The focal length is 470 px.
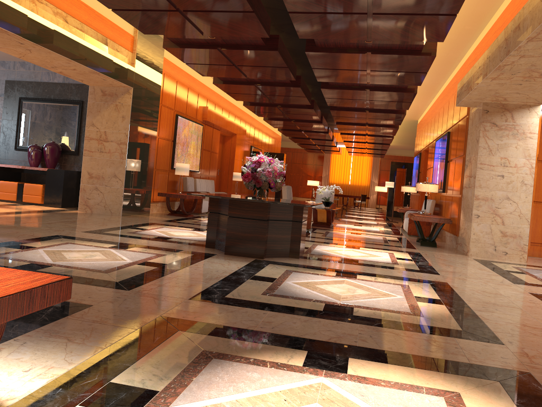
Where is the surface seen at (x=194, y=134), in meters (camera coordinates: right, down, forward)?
(-2.23, -1.45, 13.67)

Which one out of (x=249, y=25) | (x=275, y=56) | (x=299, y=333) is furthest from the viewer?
(x=275, y=56)

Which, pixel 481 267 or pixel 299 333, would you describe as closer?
pixel 299 333

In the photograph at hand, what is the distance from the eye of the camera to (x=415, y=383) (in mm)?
2392

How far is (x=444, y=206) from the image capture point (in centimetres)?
1103

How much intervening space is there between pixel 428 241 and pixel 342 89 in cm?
393

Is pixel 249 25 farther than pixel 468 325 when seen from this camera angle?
Yes

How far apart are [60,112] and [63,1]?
4354 mm

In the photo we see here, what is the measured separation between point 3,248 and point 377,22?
539 centimetres

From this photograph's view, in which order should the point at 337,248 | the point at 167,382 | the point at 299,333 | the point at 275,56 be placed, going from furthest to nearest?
the point at 275,56
the point at 337,248
the point at 299,333
the point at 167,382

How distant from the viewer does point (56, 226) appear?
7329 mm

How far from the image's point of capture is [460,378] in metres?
2.52

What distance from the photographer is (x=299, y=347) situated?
278cm

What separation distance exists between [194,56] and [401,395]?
26.0 ft

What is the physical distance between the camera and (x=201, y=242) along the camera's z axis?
6996 mm

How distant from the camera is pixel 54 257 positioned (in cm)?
485

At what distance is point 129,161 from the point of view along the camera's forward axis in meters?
10.1

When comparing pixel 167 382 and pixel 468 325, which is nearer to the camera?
pixel 167 382

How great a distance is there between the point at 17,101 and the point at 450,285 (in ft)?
36.2

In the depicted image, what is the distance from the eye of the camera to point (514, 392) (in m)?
2.40

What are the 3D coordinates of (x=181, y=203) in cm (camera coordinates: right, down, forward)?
(-211, 43, 1101)

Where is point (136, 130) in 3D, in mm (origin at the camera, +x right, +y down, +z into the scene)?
(-2941, -1184, 10280)

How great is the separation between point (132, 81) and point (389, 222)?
10221 mm
